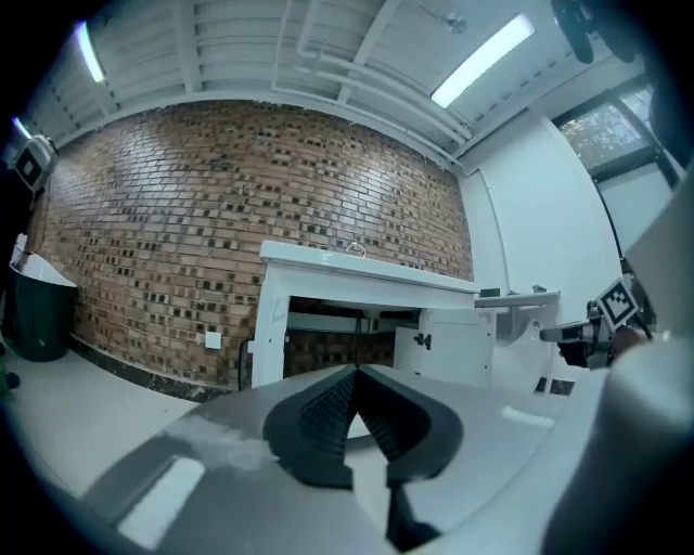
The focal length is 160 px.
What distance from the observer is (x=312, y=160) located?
3.466 ft

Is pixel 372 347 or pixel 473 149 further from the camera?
pixel 473 149

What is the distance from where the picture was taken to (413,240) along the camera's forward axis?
127.7 cm

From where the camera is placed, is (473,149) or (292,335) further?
(473,149)

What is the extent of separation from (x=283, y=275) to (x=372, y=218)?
90.4cm

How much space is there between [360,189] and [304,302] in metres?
0.94

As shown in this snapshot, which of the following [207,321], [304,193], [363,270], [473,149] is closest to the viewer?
[363,270]

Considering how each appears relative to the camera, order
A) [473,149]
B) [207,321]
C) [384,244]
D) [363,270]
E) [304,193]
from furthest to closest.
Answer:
1. [473,149]
2. [384,244]
3. [304,193]
4. [207,321]
5. [363,270]

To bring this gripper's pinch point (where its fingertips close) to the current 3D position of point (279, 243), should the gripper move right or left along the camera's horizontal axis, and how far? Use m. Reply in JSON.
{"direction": "left", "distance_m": 0.206}

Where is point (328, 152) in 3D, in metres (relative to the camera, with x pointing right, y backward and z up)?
(-0.181, -1.113, 1.035)

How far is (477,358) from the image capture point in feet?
1.30

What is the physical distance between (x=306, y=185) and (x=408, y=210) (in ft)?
2.80

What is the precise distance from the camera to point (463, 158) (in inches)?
62.42

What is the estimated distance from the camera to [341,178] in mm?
1115

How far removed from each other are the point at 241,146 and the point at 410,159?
5.177 feet

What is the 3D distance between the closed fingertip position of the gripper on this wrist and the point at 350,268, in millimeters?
389

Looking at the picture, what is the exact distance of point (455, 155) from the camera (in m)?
1.57

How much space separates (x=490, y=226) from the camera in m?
1.35

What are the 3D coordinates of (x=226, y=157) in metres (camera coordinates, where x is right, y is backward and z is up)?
(-0.888, -0.835, 0.880)

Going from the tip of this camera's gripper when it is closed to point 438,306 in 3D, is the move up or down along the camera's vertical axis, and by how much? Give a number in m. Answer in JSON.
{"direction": "down", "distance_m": 0.057}

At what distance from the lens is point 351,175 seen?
115.5 cm

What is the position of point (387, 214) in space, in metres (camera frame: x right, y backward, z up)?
(0.291, -1.217, 0.525)

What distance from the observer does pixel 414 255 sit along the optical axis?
1260mm

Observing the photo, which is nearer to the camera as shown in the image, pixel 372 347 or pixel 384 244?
pixel 372 347

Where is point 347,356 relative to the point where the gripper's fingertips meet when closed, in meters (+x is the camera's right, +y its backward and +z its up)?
(-0.027, -0.844, -0.412)

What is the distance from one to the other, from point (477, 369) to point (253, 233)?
3.939 feet

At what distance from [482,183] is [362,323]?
2015 mm
